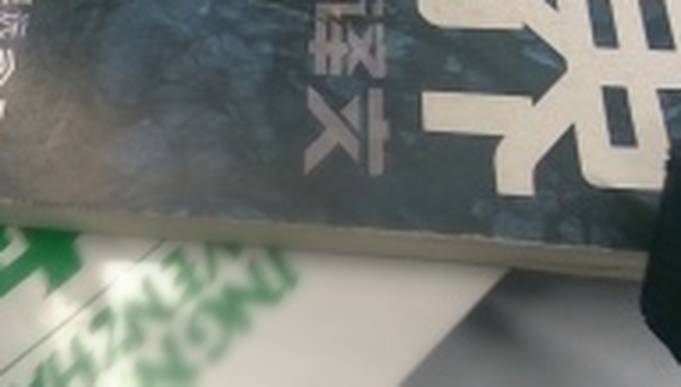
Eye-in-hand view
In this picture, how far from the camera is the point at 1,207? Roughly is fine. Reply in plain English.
88 millimeters, roughly.
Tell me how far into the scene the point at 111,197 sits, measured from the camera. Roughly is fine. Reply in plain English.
89 millimeters, roughly.
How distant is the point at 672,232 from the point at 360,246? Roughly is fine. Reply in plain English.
approx 33 millimeters
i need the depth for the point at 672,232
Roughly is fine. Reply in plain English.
It's about 88 millimeters away.
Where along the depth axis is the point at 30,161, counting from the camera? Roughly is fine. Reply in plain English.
The depth is 90 millimeters.
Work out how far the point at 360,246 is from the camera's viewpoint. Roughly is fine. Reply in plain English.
That's 94 millimeters.
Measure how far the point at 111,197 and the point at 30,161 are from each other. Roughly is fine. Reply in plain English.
Around 11 millimeters.
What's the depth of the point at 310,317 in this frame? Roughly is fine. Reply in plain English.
About 104 millimeters.
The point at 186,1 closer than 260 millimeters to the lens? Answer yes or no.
Yes.
